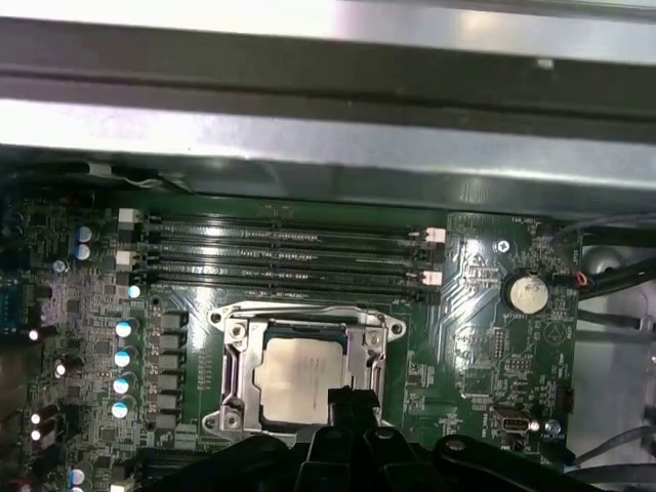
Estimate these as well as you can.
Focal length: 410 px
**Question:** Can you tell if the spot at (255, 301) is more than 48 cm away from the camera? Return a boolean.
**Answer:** false

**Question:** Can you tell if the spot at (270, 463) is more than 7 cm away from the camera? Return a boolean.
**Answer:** true

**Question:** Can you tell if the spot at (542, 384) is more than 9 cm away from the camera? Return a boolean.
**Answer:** true

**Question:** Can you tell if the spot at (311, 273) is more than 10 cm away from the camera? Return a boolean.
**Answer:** true

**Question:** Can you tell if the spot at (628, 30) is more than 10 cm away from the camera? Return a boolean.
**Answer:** false

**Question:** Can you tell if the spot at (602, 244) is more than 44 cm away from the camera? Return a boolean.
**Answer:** false

